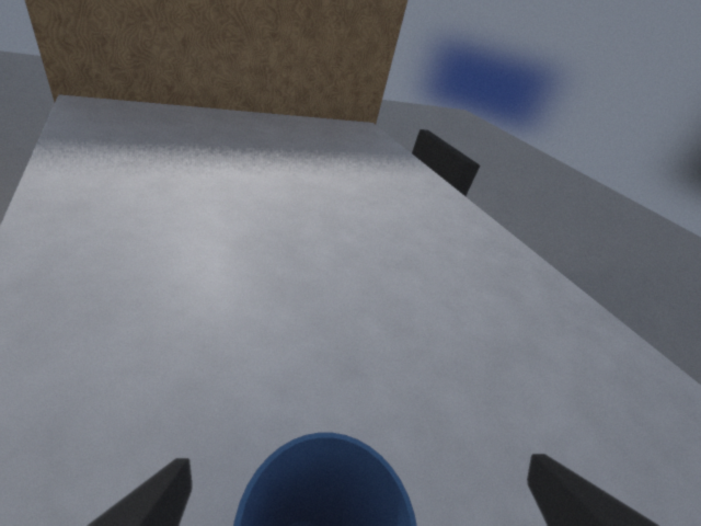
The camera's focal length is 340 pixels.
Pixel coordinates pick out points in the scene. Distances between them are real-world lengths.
Measured point to point, pixel (x=314, y=307) and pixel (x=177, y=27) are 724 mm apart.
Along the camera's viewing axis, pixel (x=197, y=91) is 828 mm out.
Pixel (x=177, y=27) appears at a camera distance of 738 mm.
Comparing pixel (x=314, y=307) with pixel (x=29, y=391), the object at greater depth is pixel (x=314, y=307).
In this image, the depth of pixel (x=220, y=357) is roughly 334 mm.
As far as I can tell, pixel (x=583, y=258) is 2435 mm from the camera.
The scene depth at pixel (x=46, y=199) is 458 mm.
